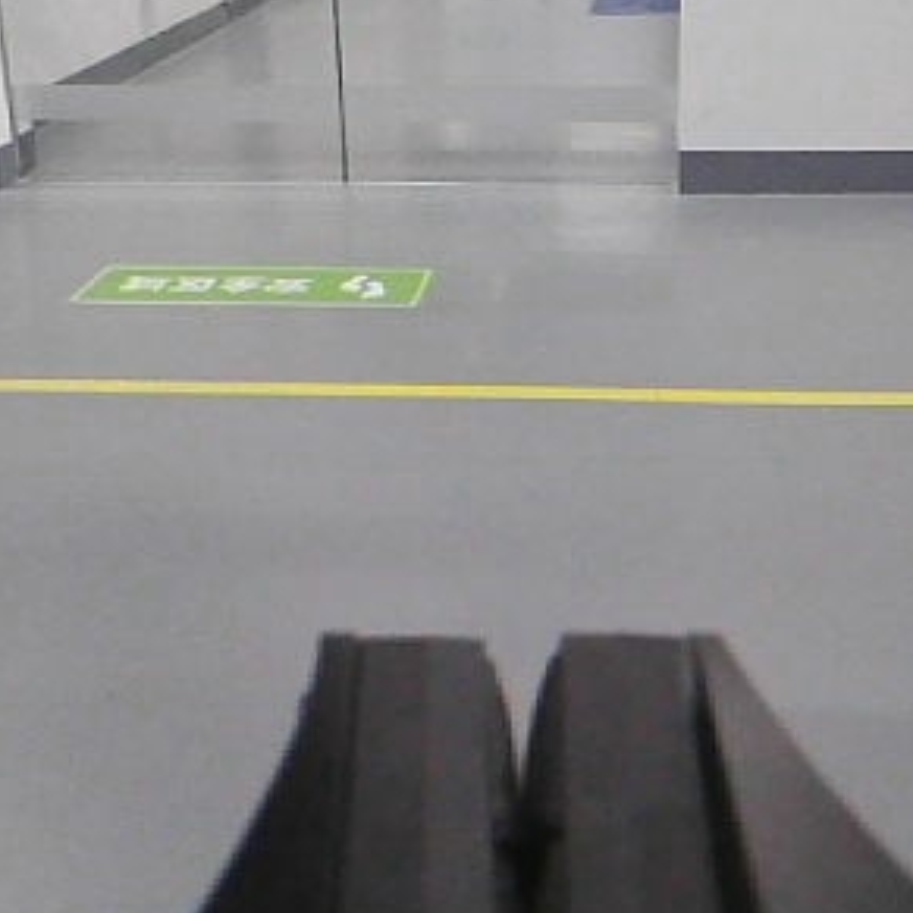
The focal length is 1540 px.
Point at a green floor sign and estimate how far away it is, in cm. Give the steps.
Position in the image: (120, 283)
Opposite edges: (89, 284), (425, 288)
Apparent size = √((425 - 89)² + (288 - 284)²) = 336 px
Physical size ≈ 76.0 cm
Distance from the camera = focal length · physical size / apparent size = 1540 · 76.0 / 336 = 348.3 cm
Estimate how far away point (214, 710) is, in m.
1.827
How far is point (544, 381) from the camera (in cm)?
283.1
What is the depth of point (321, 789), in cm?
10.2
